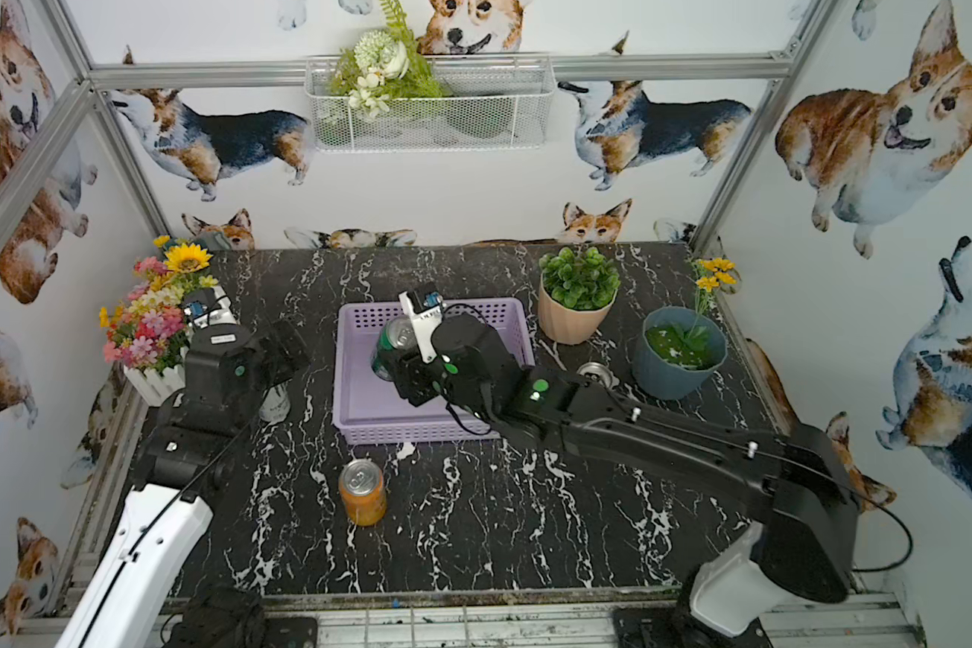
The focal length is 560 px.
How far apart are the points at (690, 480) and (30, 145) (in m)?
0.937
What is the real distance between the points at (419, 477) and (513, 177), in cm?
62.4
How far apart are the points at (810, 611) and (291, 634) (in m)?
0.732
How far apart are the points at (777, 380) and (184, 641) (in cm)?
104.9
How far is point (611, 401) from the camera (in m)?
0.541
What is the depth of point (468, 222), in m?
1.246
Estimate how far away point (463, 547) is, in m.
0.844
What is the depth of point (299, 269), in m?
1.213
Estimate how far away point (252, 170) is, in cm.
111.1
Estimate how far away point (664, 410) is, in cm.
98.4
